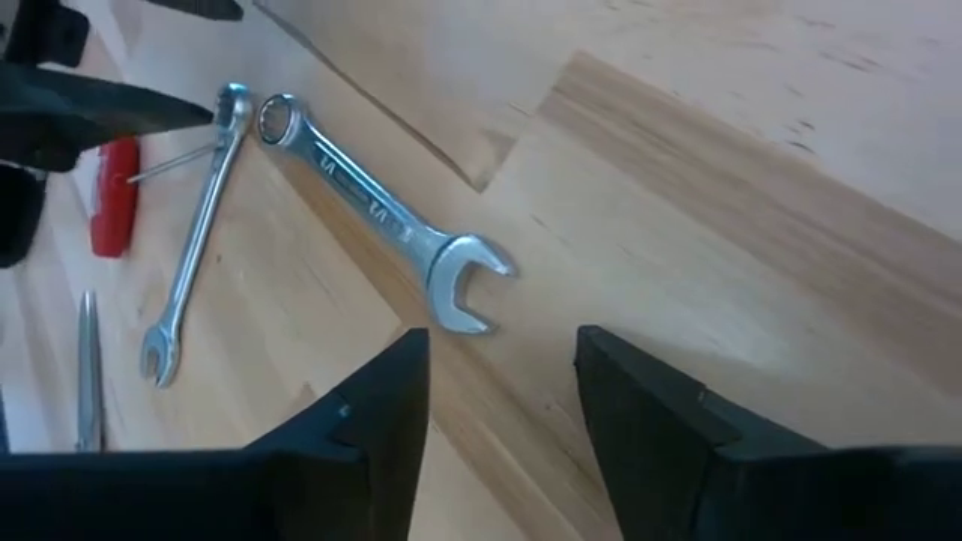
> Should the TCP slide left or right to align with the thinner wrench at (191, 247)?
left
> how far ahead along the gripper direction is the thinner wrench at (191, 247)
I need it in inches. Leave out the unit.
3.6
